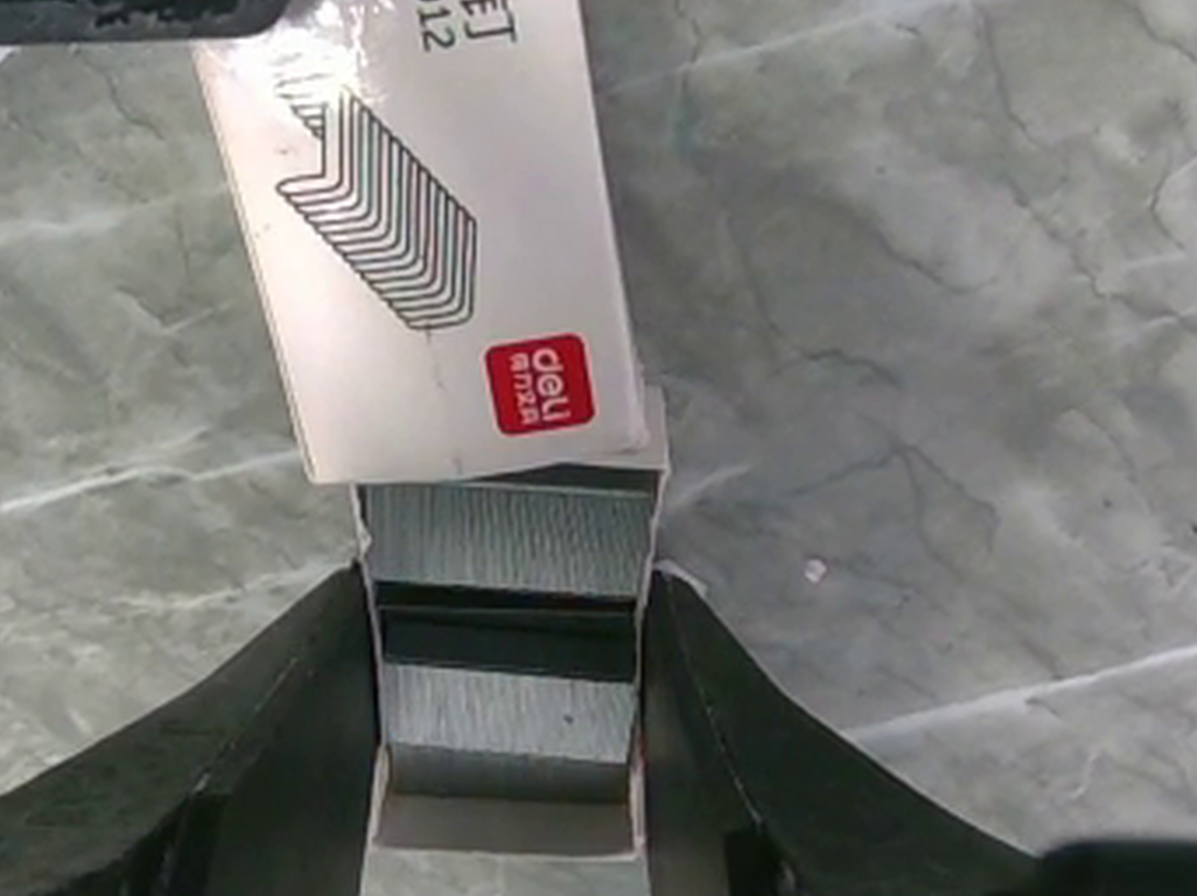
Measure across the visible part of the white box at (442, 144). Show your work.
Real size ≈ 2.9 cm
Edges: (234, 177), (593, 121)
Apparent size = √((593 − 234)² + (177 − 121)²) = 363 px
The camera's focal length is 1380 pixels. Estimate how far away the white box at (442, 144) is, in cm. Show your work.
Distance = focal length × real size ÷ apparent size = 1380 × 2.9 ÷ 363 = 11.0 cm
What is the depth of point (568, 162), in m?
0.110
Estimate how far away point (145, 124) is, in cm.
12.7
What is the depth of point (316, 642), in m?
0.121
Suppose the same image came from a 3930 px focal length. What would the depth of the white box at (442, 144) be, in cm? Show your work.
Distance = focal length × real size ÷ apparent size = 3930 × 2.9 ÷ 363 = 31.4 cm
